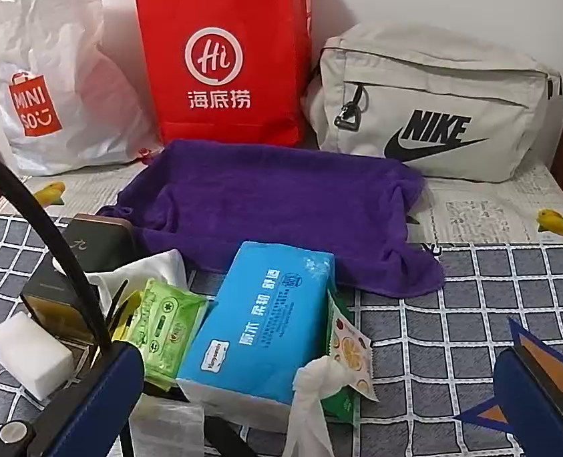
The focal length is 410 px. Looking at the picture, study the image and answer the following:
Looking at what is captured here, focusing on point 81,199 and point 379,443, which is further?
point 81,199

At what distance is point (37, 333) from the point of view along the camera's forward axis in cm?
32.5

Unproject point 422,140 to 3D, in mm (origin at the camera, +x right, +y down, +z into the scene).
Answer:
(185, -118, 513)

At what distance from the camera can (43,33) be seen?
45.1 cm

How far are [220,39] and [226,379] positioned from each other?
43.3 cm

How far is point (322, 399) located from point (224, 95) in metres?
0.442

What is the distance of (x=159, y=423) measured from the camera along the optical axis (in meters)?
0.284

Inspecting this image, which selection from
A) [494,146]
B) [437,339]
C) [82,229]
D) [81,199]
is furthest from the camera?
[81,199]

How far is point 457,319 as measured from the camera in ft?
1.180

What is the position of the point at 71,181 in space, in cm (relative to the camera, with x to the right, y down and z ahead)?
(-33.9, -7.4, 59.4)

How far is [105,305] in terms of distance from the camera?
0.346 meters

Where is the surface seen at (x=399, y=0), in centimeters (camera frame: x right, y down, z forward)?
(17.5, -35.7, 54.8)

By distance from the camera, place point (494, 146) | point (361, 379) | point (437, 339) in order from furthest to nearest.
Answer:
point (494, 146) > point (437, 339) > point (361, 379)

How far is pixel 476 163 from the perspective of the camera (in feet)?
1.719

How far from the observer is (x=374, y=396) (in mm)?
301

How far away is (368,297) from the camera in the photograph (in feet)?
1.285

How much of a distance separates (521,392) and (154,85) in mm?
610

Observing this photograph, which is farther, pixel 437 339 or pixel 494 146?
pixel 494 146

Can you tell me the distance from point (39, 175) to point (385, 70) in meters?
0.576

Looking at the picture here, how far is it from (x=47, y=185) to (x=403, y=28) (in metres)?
0.597

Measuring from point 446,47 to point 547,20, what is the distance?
23.1cm

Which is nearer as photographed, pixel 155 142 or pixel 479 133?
pixel 479 133

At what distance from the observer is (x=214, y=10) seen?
0.483 meters
